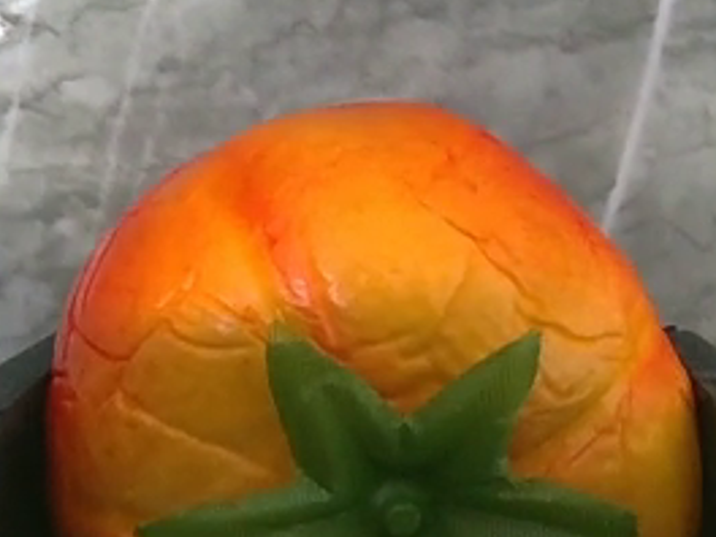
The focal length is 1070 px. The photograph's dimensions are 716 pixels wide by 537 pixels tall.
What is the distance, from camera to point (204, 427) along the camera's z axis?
4.08 inches

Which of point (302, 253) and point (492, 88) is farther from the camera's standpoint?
point (492, 88)

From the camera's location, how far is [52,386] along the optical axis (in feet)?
0.38

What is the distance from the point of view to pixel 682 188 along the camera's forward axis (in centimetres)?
17.8

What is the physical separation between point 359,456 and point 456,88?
0.260 ft

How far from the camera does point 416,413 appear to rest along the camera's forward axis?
0.10 metres

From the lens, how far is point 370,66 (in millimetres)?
161

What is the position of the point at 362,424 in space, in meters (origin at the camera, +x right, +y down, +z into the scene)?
(0.001, 0.015, 0.101)

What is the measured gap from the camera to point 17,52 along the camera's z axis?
0.485 feet

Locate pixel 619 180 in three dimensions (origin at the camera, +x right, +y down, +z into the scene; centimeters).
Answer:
(4.4, -1.5, 17.5)

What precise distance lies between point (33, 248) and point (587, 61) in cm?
9.0

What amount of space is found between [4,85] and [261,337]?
2.70 inches

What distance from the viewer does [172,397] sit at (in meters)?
0.10

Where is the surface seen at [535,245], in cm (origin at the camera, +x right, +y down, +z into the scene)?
(1.8, -0.2, 10.7)

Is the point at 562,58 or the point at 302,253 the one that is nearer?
the point at 302,253

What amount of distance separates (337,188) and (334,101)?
0.06 meters

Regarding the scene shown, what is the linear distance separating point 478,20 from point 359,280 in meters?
0.08

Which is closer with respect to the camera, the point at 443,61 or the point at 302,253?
the point at 302,253

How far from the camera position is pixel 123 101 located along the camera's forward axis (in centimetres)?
15.3

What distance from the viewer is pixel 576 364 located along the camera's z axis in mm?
105

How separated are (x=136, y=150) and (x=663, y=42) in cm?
8.6
